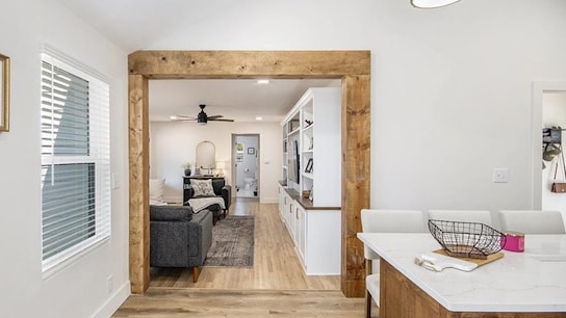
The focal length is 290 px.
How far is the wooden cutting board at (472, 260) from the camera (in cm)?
142.5
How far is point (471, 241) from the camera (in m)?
1.513
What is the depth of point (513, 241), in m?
1.577
